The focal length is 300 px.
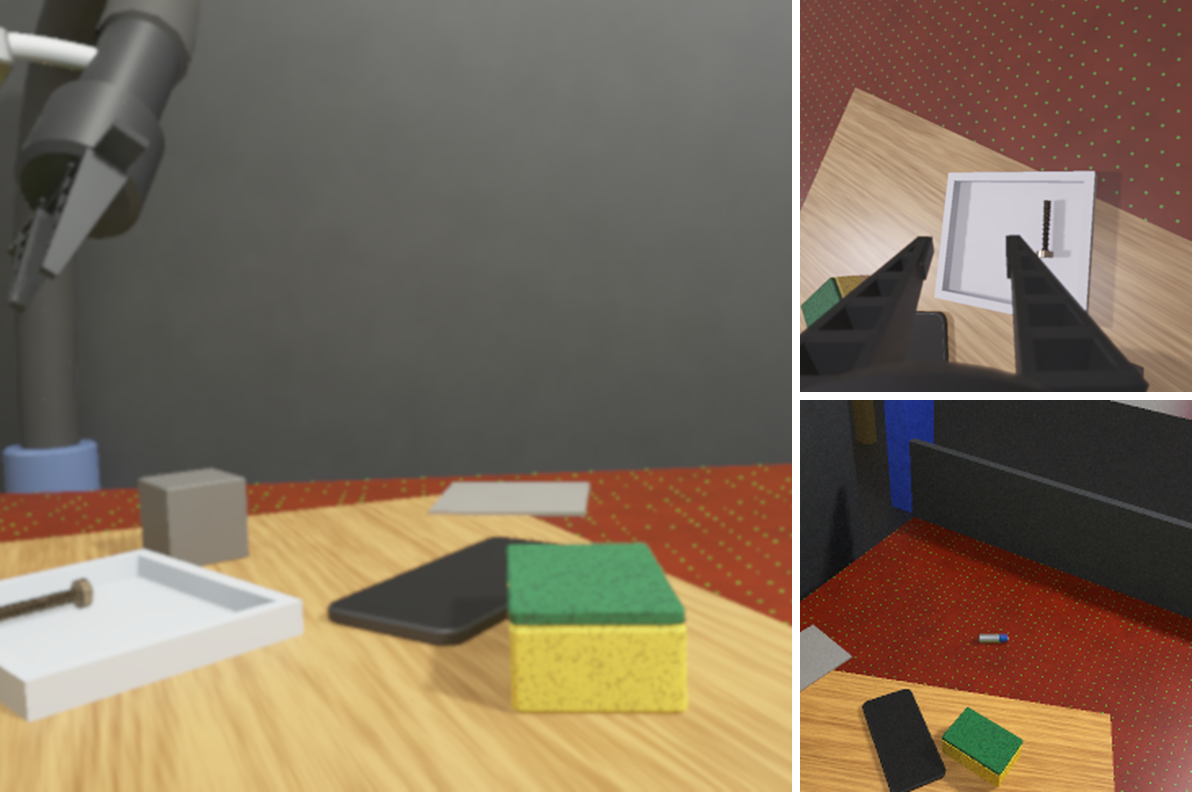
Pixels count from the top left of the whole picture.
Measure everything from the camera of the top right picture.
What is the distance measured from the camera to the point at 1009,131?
308 millimetres

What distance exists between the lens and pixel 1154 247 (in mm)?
232

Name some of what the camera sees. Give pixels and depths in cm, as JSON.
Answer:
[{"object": "bolt", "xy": [1046, 231], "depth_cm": 25.9}, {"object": "tray", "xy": [1013, 213], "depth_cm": 28.7}]

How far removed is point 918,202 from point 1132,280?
0.235 meters

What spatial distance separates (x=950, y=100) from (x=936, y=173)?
0.088 metres

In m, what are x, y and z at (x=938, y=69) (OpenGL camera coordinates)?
(-0.070, 0.152, -0.366)

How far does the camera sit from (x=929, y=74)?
1.217ft

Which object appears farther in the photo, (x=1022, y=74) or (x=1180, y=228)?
(x=1022, y=74)

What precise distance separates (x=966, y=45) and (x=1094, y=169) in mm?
214

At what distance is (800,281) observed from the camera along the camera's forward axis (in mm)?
418

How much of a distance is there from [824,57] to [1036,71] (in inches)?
14.42

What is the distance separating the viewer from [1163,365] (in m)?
0.216

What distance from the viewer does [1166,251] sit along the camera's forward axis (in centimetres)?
22.7

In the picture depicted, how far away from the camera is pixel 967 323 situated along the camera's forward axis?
0.293 metres

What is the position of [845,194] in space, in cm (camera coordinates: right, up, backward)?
(-20.4, 0.2, -40.5)

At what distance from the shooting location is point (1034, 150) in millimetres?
292
